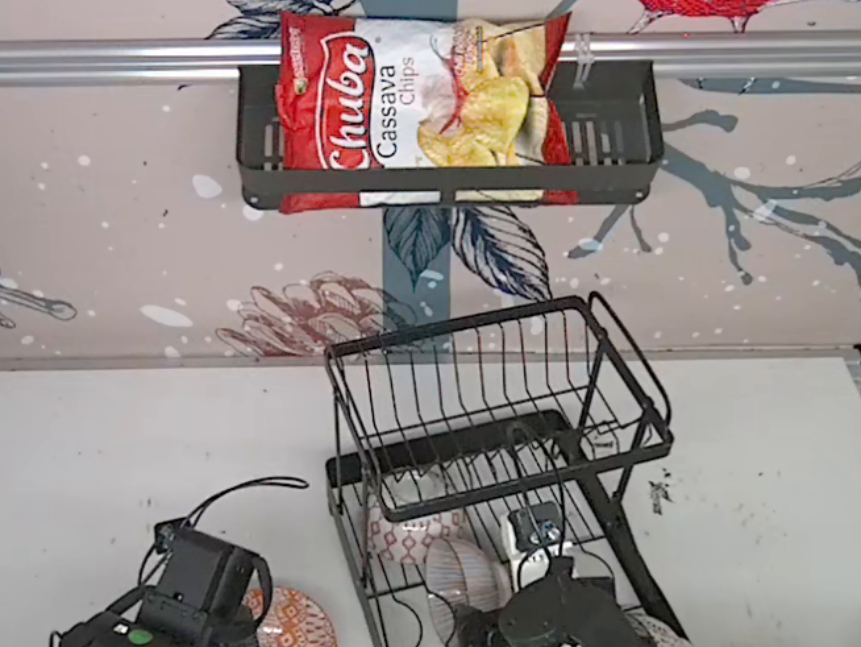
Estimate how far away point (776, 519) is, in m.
1.084
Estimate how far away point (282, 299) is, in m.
1.216
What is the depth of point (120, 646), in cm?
61.6
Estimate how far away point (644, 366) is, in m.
0.853
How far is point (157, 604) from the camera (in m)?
0.676
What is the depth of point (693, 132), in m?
1.040
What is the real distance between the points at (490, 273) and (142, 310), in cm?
44.3
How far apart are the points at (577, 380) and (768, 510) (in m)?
0.320
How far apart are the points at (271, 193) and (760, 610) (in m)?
0.662
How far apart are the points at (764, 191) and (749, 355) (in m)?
0.248
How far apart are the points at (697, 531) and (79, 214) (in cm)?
79.1
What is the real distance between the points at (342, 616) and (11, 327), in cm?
60.0
